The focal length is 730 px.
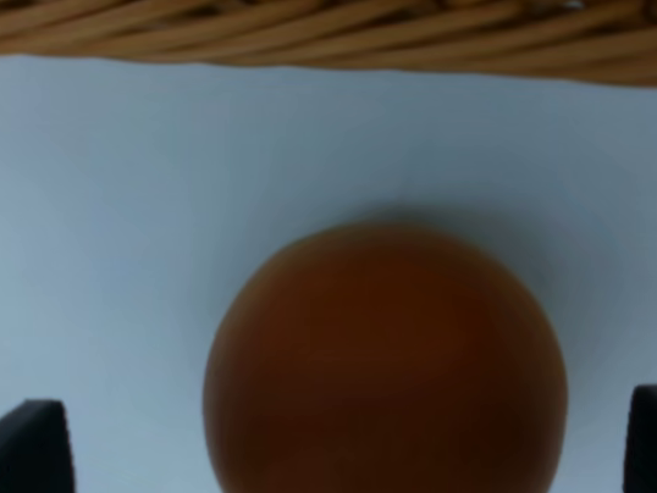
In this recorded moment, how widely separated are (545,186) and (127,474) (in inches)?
4.42

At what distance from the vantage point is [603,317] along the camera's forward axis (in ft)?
0.52

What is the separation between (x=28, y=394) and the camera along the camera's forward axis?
16.8cm

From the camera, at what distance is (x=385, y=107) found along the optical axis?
0.16m

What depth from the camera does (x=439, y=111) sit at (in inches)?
6.22

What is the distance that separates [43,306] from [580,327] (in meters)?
0.12

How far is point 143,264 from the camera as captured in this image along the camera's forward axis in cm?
16.4

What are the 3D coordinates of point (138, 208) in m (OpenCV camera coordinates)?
(-0.042, -0.009, 0.163)

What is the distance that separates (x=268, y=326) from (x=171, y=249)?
0.147 feet

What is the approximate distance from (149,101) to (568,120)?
3.54 inches

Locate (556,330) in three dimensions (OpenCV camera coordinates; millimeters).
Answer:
(49, 18, 160)

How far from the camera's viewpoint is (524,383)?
12.5 cm

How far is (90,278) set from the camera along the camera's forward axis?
165 millimetres

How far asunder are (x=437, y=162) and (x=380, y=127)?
0.01m

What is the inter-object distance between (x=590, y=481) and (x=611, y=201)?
6.1 cm

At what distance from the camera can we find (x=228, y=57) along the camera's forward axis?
0.15m

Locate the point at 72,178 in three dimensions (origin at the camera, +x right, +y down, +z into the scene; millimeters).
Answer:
(-57, -15, 163)

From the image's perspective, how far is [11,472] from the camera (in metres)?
0.10
